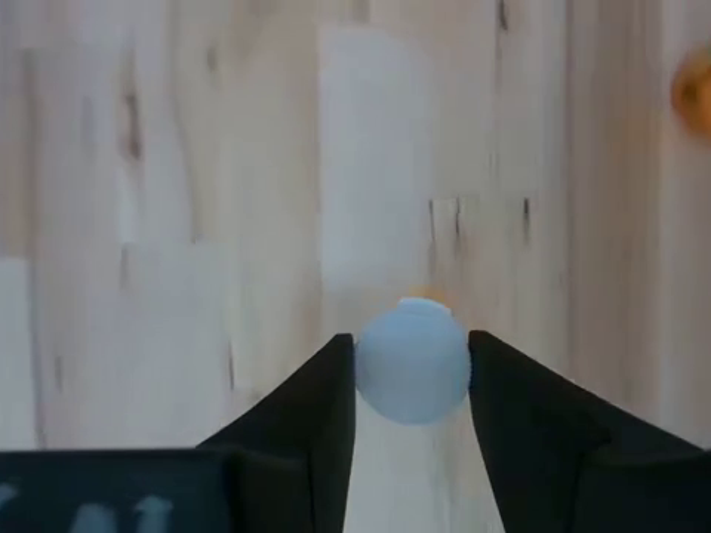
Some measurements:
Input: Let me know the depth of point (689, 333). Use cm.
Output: 18.3 centimetres
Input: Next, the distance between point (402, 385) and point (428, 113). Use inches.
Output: 5.0 inches
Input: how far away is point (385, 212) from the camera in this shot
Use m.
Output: 0.198 metres
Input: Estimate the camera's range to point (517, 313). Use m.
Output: 0.191 metres
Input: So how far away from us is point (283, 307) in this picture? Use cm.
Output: 20.4 centimetres
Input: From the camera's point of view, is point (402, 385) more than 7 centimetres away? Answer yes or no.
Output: Yes
